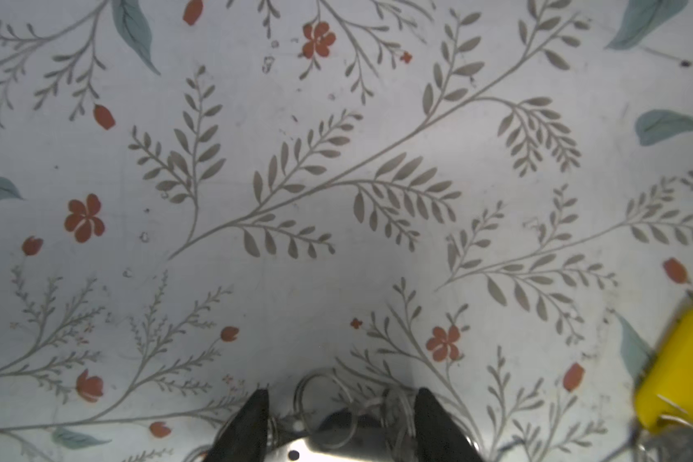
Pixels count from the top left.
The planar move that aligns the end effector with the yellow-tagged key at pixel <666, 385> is 11 centimeters to the right and 1 centimeter up.
